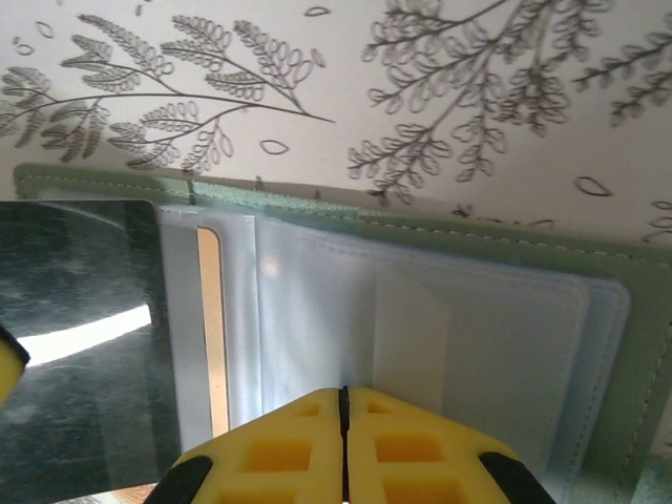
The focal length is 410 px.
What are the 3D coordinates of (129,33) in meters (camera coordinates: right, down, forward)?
(-0.048, -0.051, 0.094)

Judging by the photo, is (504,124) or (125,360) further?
(125,360)

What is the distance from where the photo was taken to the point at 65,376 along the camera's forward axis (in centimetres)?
10.6

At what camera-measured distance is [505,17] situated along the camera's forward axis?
0.215 feet

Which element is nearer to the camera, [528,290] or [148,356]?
[528,290]

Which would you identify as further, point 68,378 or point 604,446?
point 68,378

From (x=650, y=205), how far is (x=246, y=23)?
81mm

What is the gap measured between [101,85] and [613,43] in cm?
10.9

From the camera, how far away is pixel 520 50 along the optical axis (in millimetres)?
66

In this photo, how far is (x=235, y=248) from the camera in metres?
0.10

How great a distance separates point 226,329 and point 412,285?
0.05 meters

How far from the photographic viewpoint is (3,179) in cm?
12.8

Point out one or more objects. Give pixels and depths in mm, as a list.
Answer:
- held card (80,345): 104 mm

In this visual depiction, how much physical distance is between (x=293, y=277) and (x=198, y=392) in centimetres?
4.6

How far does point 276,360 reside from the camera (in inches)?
4.05

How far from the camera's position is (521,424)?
3.29 inches

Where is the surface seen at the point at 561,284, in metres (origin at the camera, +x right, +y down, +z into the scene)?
(0.040, 0.006, 0.074)

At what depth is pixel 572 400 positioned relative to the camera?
0.08 meters
